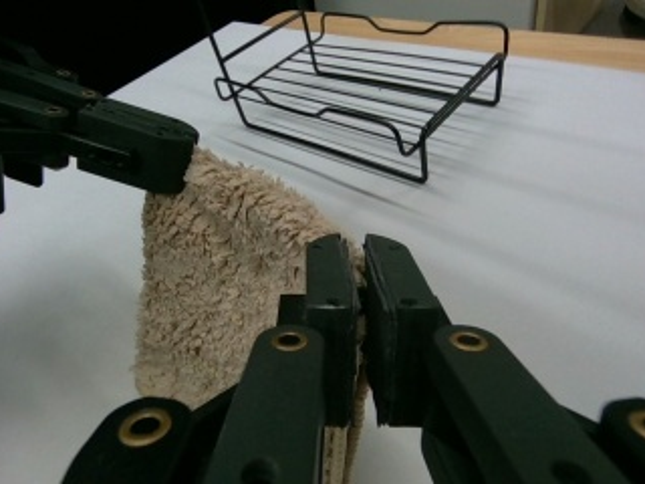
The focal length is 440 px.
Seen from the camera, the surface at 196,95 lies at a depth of 49.4 cm.
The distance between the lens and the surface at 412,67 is 42.5 cm.
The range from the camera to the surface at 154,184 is 16.2 cm.
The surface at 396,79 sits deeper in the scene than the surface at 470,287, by 17.7 cm.
